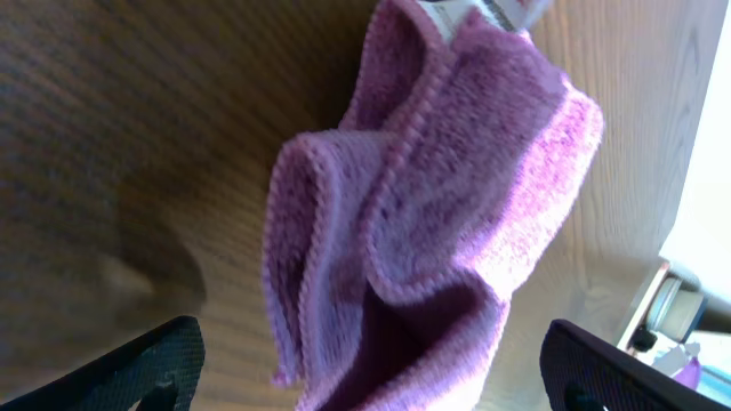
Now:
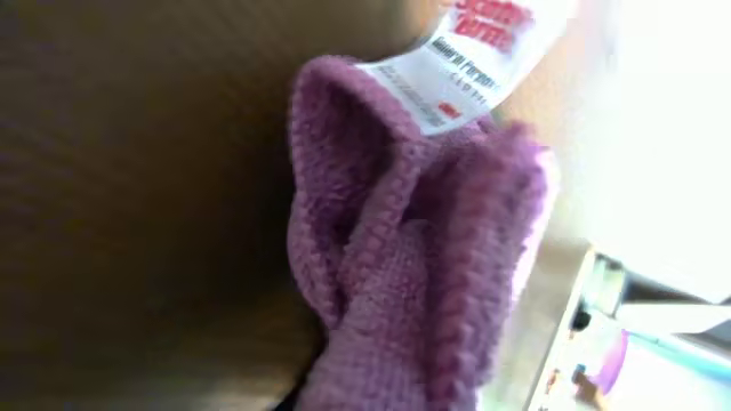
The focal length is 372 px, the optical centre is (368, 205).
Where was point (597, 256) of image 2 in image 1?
[668, 274]
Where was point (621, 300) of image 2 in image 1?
[695, 327]
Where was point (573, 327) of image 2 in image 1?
[635, 345]
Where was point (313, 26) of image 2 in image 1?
out of view
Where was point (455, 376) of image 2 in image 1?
on the gripper
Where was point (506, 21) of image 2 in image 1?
out of view
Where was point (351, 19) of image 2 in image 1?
out of view
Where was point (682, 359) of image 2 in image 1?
out of view
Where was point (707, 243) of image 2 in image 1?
out of view
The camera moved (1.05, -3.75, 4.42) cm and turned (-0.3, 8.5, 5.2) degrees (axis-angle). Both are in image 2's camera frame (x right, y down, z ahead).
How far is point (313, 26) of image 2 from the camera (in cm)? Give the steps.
In image 1: out of view, so can't triangulate
Depth: about 7.8 cm
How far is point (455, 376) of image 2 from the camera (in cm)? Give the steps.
In image 1: it moves with the camera, so can't triangulate
Depth: about 5.8 cm
